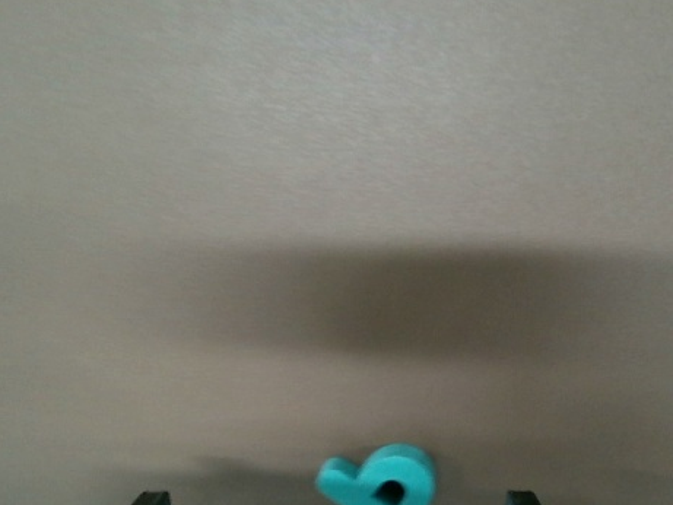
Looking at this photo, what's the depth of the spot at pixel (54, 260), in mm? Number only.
172

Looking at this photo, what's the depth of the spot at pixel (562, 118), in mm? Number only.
150

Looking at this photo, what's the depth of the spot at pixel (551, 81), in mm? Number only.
149

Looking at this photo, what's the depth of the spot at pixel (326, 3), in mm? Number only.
154

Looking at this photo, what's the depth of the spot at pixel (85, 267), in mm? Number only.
171

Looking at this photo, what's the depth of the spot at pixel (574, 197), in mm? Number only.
152

